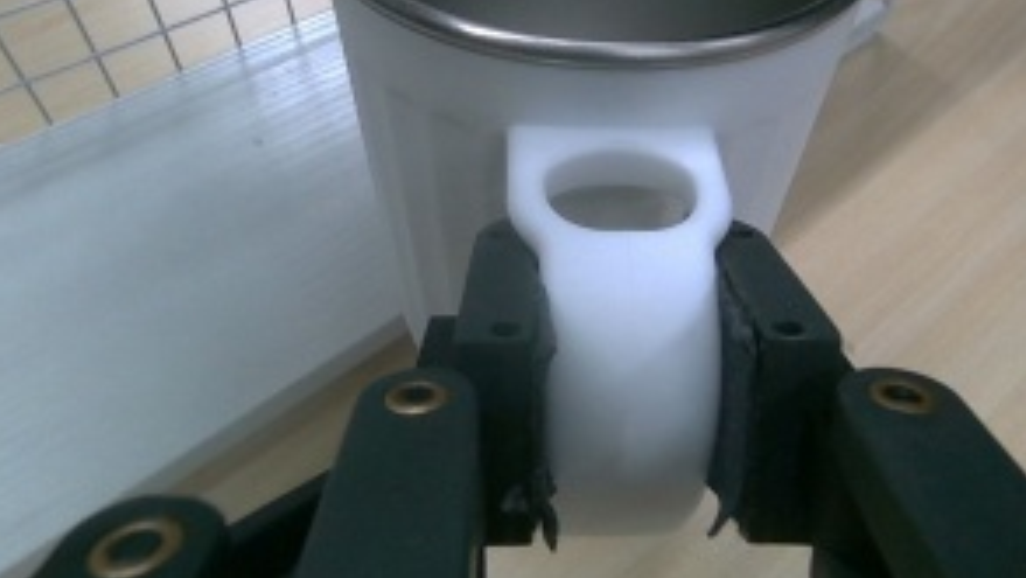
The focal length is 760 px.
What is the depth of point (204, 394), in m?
0.210
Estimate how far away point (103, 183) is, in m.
0.260
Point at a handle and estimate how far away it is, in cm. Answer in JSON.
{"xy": [618, 194], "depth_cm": 10.7}
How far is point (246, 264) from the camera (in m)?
0.239
